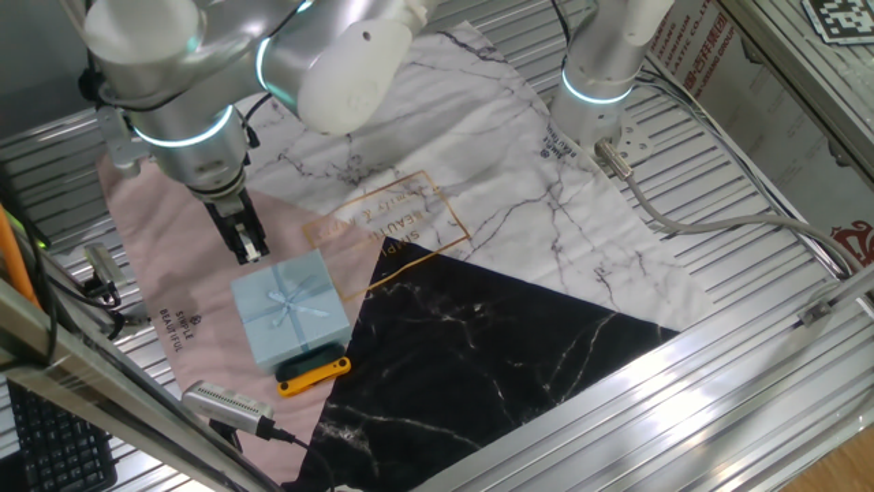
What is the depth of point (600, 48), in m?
0.99
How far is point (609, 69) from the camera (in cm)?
101.4
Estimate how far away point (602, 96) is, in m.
1.07
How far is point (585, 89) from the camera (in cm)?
106.9
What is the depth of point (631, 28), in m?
0.93
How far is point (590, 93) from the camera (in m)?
1.07
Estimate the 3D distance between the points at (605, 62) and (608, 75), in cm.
3.0
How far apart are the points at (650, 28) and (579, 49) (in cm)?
11.8
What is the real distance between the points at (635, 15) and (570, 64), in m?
0.18
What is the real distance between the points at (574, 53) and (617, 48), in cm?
8.7
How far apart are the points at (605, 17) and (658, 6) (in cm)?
7.8
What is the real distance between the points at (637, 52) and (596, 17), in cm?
8.9
